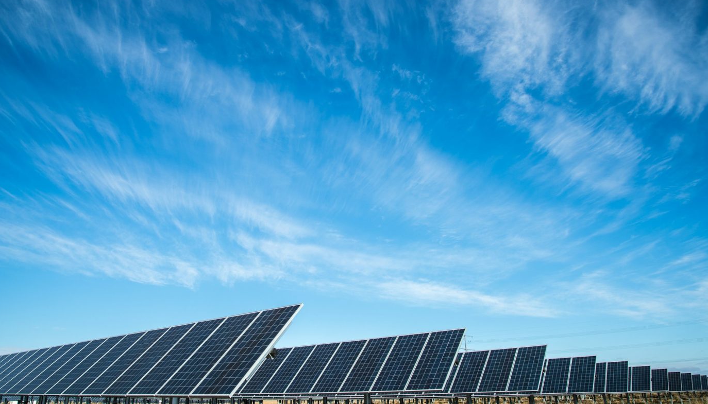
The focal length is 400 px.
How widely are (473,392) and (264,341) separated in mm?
26885

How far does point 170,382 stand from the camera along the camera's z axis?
22000mm

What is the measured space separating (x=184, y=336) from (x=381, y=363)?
48.4 ft

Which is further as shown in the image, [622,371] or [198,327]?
[622,371]

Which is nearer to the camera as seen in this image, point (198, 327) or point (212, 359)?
point (212, 359)

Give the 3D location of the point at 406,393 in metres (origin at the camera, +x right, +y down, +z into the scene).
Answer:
(3.72, 13.75, 28.29)

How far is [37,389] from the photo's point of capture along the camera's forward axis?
31.6m

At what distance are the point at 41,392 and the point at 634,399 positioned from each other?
89704 mm

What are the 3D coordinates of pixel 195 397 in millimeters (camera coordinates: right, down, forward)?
(-7869, 9805, 19725)

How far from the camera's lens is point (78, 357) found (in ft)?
117

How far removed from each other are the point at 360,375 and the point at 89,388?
18592 millimetres

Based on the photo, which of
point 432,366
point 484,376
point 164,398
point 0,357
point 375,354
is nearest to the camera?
point 164,398

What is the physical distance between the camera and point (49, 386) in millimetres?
30823

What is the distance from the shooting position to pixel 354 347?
37.4 metres

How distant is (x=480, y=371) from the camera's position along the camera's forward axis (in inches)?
1745

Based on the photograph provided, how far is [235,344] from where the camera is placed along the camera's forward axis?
904 inches

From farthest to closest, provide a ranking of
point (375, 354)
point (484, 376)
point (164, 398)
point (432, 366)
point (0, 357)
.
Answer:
point (0, 357) > point (484, 376) > point (375, 354) > point (432, 366) > point (164, 398)

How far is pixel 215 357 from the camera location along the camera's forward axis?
73.9 feet

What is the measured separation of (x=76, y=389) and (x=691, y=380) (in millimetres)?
92955

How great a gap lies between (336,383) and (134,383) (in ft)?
46.9

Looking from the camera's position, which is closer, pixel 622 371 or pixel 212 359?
pixel 212 359

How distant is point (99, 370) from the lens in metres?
29.5

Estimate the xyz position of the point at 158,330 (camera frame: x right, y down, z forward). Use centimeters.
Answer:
(-1602, 1067, 3264)
